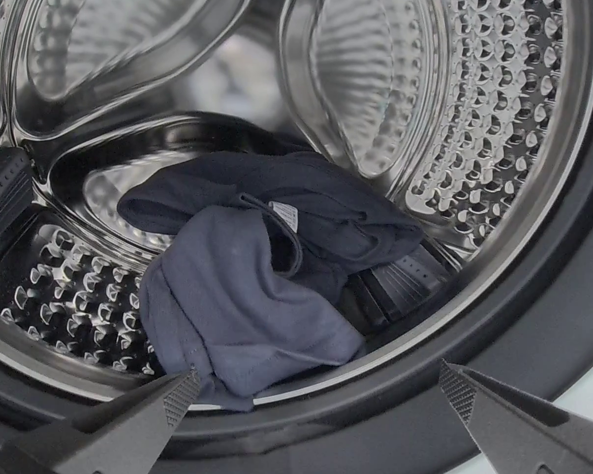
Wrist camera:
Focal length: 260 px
Depth reading at the surface at (206, 32) (millimeters)?
=> 171 millimetres.
Next: depth of the surface at (355, 89) minus depth of the surface at (326, 368). (Unit: millimeters)
=> 112 millimetres.
I want to know how far the surface at (463, 323) is from the camera. (Unit: millimeters)
=> 127 millimetres.
Guess how far the surface at (374, 203) is from the lens. (Unit: millimeters)
=> 216 millimetres.
what depth is the surface at (278, 257) at
(Unit: millimeters)
=> 165 millimetres.
